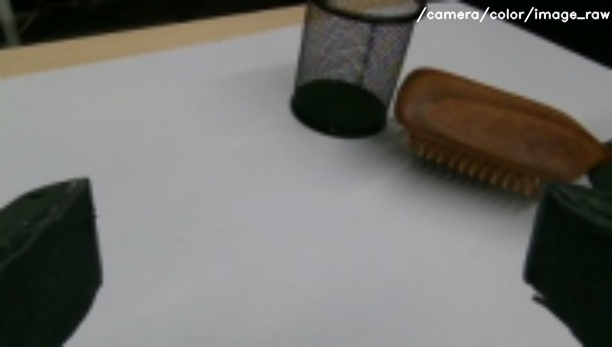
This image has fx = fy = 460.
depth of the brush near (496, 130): 304 millimeters
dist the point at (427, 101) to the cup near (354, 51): 61 millimeters
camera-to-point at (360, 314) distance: 239 millimeters
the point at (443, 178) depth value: 344 millimeters
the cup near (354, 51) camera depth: 320 millimeters
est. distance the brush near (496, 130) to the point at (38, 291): 292 millimeters
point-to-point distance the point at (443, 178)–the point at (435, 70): 80 millimeters
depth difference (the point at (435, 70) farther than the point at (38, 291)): 269 millimeters
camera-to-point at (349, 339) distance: 227 millimeters
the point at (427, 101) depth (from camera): 317 millimeters
